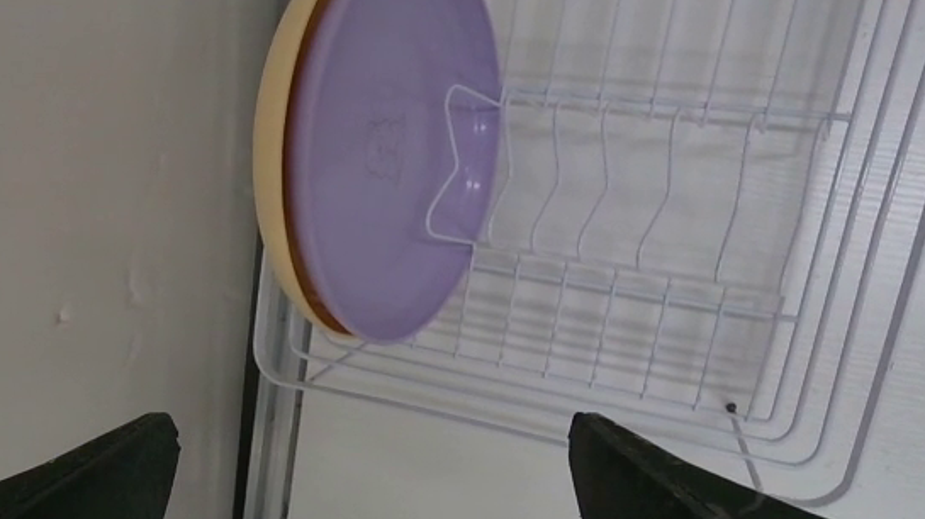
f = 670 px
Input: Along the horizontal axis of the image, is the rack located at (x=678, y=272) left or right of the tan plate located at (x=299, y=21)?
Output: Right.
Input: The rack located at (x=678, y=272) doesn't move. Which direction in the frame, up or down, does the tan plate located at (x=299, y=21) have to travel to reach it?
Output: Down.
Input: Toward the purple plate located at (x=406, y=34) in the image: is the rack located at (x=678, y=272) moved up or down?
Output: Up.
Input: one word, left or right: which side of the purple plate located at (x=406, y=34) is the rack located at (x=678, y=272) on in the picture?
Output: Right.
Input: compared to the rack located at (x=678, y=272), is the tan plate located at (x=299, y=21) farther from or closer to the camera?
Output: Closer.
